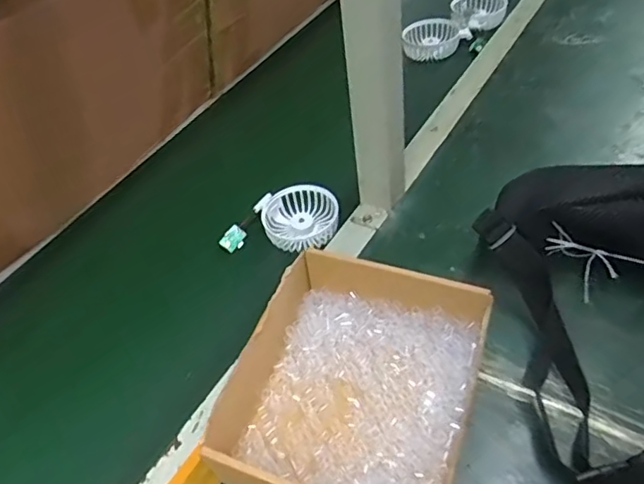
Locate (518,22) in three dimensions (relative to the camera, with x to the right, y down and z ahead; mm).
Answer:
(304, -339, 879)

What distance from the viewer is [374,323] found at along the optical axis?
50.2 cm

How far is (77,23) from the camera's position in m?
0.57

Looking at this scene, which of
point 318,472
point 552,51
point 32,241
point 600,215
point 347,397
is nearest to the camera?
point 318,472

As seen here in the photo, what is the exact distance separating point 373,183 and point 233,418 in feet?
1.00

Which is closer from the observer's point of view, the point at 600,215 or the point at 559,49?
the point at 600,215

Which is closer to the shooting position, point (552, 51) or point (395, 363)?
point (395, 363)

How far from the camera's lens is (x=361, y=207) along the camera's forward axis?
0.64 meters

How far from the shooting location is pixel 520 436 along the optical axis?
45.0cm

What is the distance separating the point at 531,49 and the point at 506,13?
10.4 centimetres

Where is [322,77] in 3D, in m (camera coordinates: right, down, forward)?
(-0.001, -0.205, 0.688)

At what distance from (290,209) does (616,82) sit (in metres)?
0.47

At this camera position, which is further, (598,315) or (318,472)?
(598,315)

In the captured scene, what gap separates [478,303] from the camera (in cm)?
46.1

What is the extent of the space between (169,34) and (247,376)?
492mm

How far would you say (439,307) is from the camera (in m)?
0.49

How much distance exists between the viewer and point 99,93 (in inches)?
25.42

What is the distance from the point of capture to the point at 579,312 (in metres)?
0.50

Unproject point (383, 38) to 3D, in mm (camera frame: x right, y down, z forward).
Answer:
(54, -181, 497)

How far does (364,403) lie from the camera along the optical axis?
0.47 m

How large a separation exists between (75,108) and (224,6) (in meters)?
0.28

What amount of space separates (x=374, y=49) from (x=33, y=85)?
37.1 centimetres

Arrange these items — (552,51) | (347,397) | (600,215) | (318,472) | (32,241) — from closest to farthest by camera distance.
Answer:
1. (318,472)
2. (347,397)
3. (600,215)
4. (32,241)
5. (552,51)
